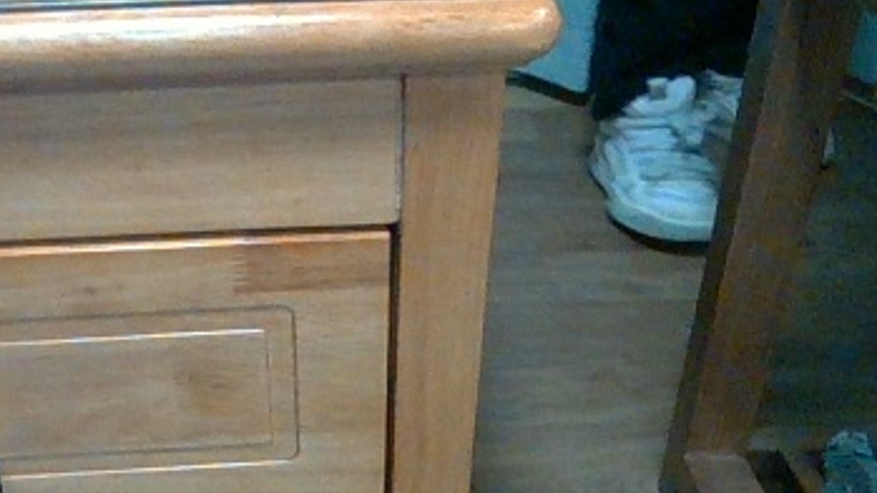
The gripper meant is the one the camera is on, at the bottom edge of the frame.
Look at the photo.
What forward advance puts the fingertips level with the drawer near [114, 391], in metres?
In the pointing direction, the distance still to close between the jaws and the drawer near [114, 391] is 0.26 m.

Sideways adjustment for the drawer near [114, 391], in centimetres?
The arm's lateral step to align the jaws with the drawer near [114, 391] is 9 cm to the left.

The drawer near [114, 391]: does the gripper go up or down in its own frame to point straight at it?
In the gripper frame, pointing straight at the drawer near [114, 391] requires the gripper to move down.

